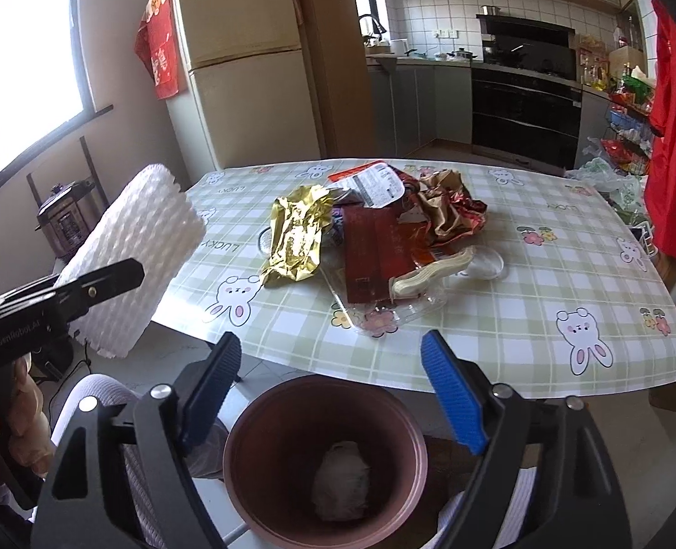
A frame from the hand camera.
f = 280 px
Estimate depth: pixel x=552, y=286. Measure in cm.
Pixel x=552, y=286 sits about 29.7 centimetres away.
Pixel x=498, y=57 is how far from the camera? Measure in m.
Roughly 1.433 metres from the viewpoint.
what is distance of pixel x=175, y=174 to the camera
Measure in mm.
It's roughly 1237 millimetres from the lens.
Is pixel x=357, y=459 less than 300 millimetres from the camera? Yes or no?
No
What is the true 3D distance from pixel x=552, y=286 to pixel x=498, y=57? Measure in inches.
I'd say 90.2 inches.
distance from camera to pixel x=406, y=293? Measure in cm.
About 29.7 centimetres from the camera.
